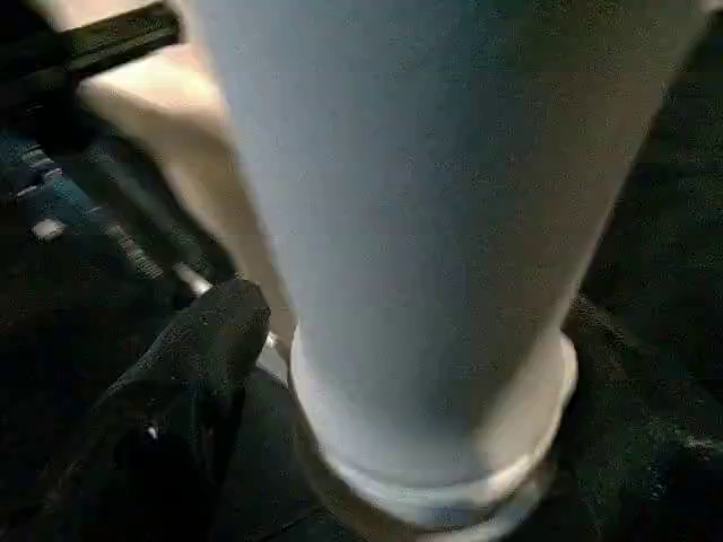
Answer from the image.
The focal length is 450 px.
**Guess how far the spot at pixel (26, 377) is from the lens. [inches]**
7.3 in

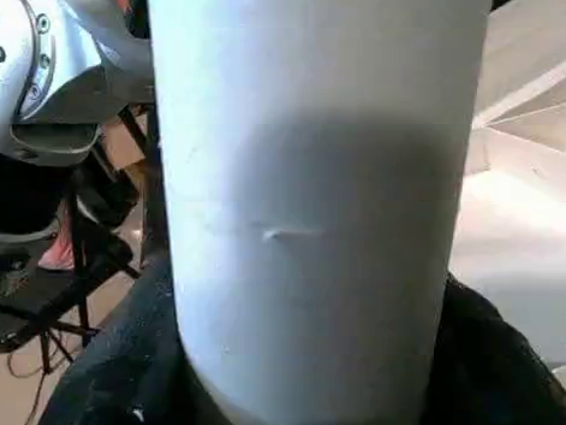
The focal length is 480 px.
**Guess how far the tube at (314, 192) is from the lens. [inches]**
2.2 in

